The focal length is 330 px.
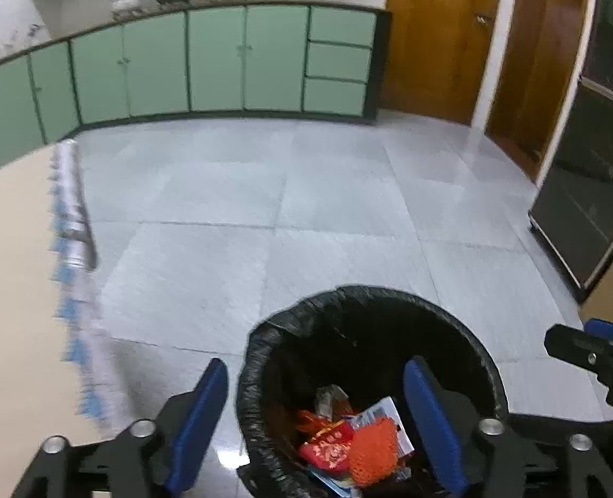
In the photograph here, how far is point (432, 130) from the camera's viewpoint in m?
2.063

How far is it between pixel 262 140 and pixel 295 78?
0.489 metres

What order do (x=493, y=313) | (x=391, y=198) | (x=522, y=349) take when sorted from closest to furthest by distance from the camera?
1. (x=522, y=349)
2. (x=493, y=313)
3. (x=391, y=198)

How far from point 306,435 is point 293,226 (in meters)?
0.727

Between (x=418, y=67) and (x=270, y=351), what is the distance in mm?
2456

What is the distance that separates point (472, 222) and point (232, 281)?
3.105 feet

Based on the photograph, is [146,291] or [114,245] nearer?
[146,291]

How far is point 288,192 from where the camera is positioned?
125.5 centimetres

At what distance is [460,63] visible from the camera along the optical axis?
2.055 meters

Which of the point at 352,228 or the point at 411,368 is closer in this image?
the point at 411,368

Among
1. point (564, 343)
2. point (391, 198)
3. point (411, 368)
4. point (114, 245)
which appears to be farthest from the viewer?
point (391, 198)

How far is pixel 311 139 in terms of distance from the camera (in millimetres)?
1687

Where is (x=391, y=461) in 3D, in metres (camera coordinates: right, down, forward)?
(0.116, 0.290, 0.372)

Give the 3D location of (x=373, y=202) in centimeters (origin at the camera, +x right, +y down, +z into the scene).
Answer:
(25.5, -18.0, 124.1)

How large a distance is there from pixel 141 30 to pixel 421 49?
192.8cm

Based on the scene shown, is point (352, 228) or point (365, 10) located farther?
point (365, 10)

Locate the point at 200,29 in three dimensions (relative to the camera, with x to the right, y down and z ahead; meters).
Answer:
(-0.629, -1.312, 1.557)

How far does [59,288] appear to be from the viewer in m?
0.175

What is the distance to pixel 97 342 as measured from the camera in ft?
0.496

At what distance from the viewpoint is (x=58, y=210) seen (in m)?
0.242

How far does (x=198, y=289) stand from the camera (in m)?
0.856

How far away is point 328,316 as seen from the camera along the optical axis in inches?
17.66

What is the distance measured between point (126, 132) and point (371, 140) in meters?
1.524
